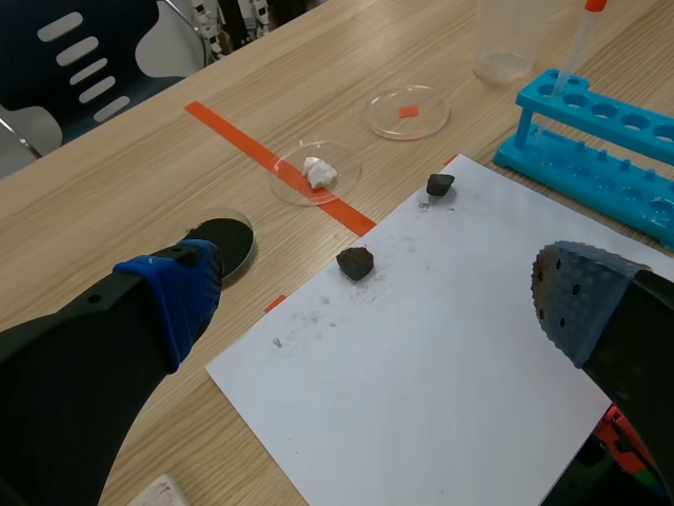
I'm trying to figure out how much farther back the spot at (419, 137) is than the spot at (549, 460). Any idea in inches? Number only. 7.4
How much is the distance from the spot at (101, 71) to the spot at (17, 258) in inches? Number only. 34.5
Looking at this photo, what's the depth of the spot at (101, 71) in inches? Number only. 41.7
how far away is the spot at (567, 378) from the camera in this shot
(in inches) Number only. 10.3
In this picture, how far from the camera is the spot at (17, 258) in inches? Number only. 15.6
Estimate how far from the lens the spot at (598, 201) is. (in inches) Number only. 12.9
